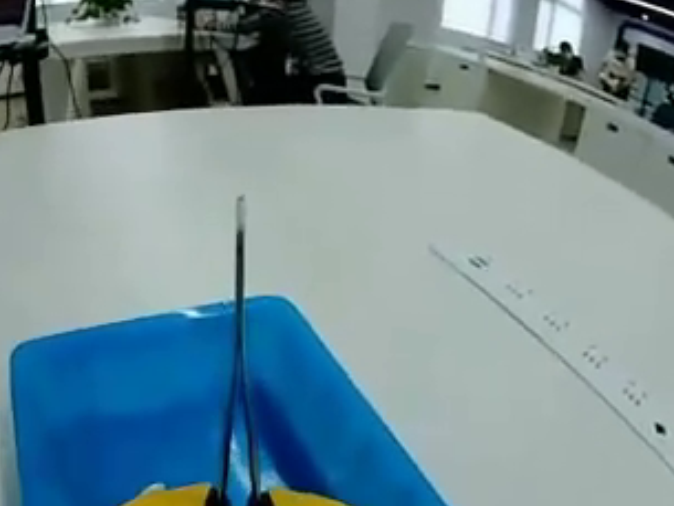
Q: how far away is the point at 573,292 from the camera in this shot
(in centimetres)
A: 37.1 centimeters from the camera.
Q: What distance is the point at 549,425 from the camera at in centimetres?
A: Estimated at 23.4 centimeters.
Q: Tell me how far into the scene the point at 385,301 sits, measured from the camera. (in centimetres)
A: The camera is 30.9 centimeters from the point at 385,301.
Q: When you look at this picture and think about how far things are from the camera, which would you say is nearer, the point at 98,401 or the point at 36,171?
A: Looks like the point at 98,401.
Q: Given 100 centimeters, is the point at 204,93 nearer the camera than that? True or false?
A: false
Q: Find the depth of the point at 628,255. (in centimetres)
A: That's 47.6 centimeters.
